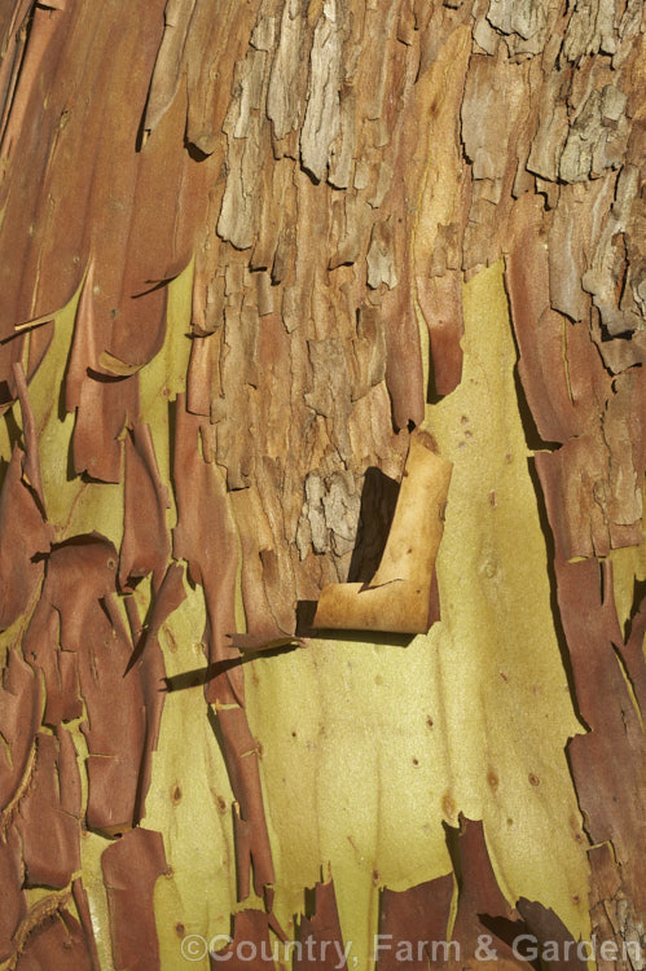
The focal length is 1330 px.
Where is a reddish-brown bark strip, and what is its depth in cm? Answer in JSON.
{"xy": [216, 641], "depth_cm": 55.2}
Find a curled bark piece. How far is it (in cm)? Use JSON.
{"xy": [400, 554], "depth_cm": 52.2}
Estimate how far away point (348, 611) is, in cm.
52.6
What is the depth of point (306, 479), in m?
0.55
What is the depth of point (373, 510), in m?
0.54
